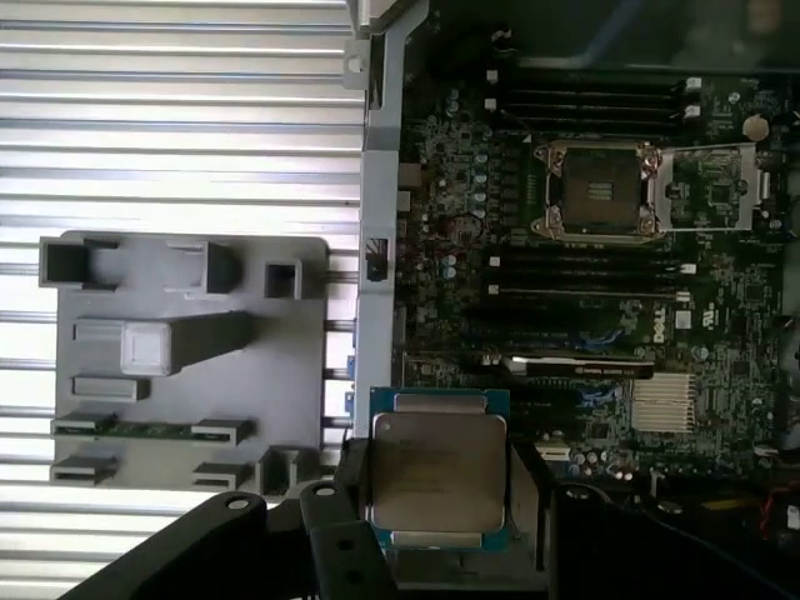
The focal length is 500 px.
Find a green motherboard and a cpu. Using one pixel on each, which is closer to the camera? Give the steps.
Green motherboard: pixel (701, 313), depth ≈ 37.6 cm
Cpu: pixel (438, 481), depth ≈ 15.8 cm
Compare the depths: 15.8 < 37.6
Closer to the camera: cpu
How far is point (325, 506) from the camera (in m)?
0.10
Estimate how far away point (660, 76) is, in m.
0.37
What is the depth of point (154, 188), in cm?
40.1
